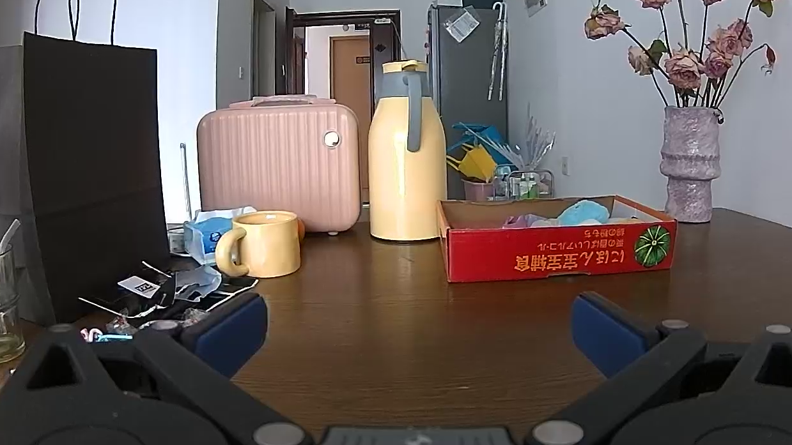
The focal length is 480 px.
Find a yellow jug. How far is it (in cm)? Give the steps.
Location: (406, 153)
Edges: (368, 152), (445, 150)
Span in pixels = √((445 − 368)² + (152 − 150)²) = 77 px
Real span ≈ 13.4 cm
Distance from the camera = focal length × real span ÷ span in pixels = 480 × 13.4 ÷ 77 = 83.5 cm
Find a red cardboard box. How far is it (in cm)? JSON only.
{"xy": [558, 256], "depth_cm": 59.9}
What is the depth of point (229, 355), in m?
0.108
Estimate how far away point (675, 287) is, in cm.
54.0
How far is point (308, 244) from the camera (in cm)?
80.5
